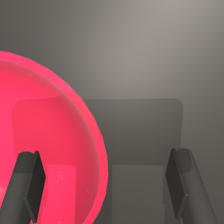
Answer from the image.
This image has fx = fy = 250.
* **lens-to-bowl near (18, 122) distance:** 10.3 cm
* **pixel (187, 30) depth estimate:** 9.1 cm
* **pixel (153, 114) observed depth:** 10.0 cm
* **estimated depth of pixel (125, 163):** 10.6 cm
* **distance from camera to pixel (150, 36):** 9.3 cm
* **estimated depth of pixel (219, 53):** 9.2 cm
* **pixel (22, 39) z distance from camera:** 9.9 cm
